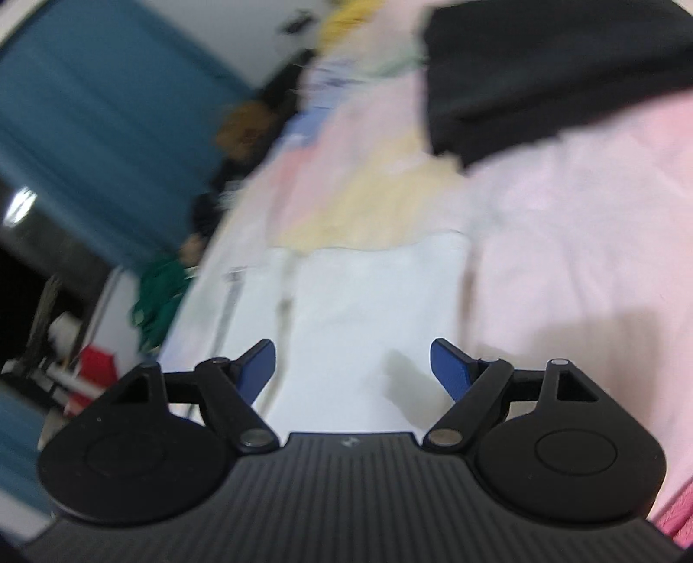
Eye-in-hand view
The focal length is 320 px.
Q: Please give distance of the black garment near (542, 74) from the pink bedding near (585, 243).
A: 16.1 cm.
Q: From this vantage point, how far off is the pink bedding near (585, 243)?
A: 17.4 cm.
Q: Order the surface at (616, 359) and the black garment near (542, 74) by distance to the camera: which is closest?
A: The surface at (616, 359).
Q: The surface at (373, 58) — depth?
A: 59.8 cm.
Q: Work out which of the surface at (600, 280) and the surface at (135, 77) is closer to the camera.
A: The surface at (600, 280).
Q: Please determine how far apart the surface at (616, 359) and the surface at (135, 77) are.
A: 215.1 cm.
